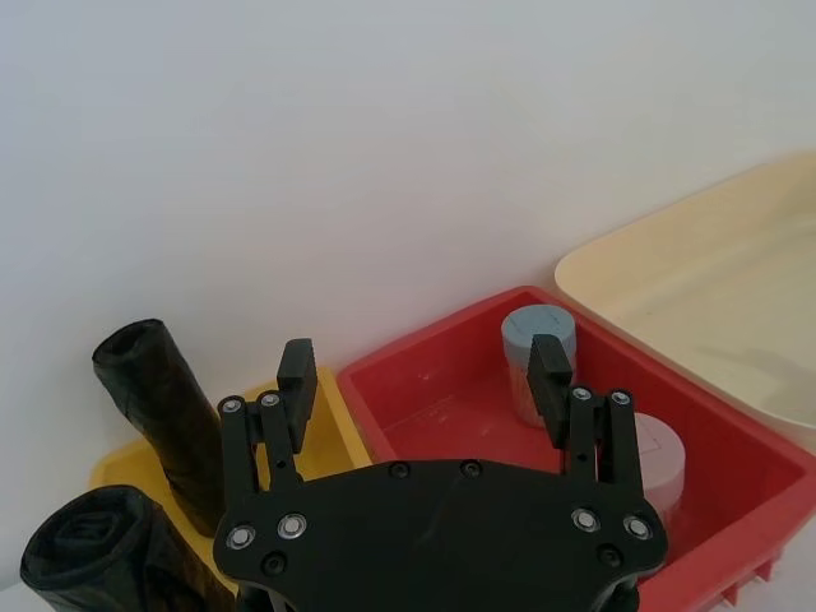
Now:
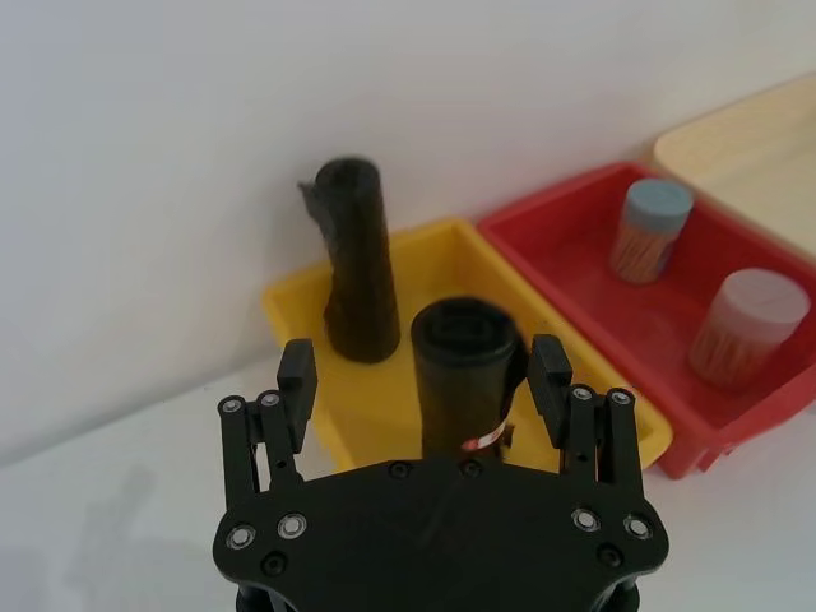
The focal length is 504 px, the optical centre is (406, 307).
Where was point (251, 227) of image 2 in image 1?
[54, 403]
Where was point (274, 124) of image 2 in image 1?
[49, 301]
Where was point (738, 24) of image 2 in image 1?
[622, 133]
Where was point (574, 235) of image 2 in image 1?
[479, 374]
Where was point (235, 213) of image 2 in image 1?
[27, 391]
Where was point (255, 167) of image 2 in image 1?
[37, 344]
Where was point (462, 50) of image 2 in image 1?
[260, 204]
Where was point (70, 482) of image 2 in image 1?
out of view
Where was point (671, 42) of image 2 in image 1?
[538, 161]
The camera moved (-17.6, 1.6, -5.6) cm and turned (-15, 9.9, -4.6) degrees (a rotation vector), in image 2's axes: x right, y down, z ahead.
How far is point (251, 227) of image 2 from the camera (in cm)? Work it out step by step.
Match in image 1: (54, 403)
Lens distortion: small
Without the rotation = (54, 403) rotated by (15, -9.9, 4.6) degrees = (-93, 238)
Disparity in x = -93 − 251 = -344 px
Pixels from centre = -93 − 406 = -499 px
Depth = (focal length × move right − pixels from centre × move ahead) ÷ disparity = (504 × (-17.6) − (-499) × (-5.6)) ÷ (-344) = (-8870.4 − 2794.4) ÷ (-344) = -11664.8 ÷ (-344) = 33.9 cm
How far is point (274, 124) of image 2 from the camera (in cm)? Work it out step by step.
Match in image 1: (49, 301)
Lens distortion: small
Without the rotation = (49, 301) rotated by (15, -9.9, 4.6) degrees = (-118, 113)
Disparity in x = -118 − 274 = -392 px
Pixels from centre = -118 − 406 = -524 px
Depth = (focal length × move right − pixels from centre × move ahead) ÷ disparity = (504 × (-17.6) − (-524) × (-5.6)) ÷ (-392) = (-8870.4 − 2934.4) ÷ (-392) = -11804.8 ÷ (-392) = 30.1 cm
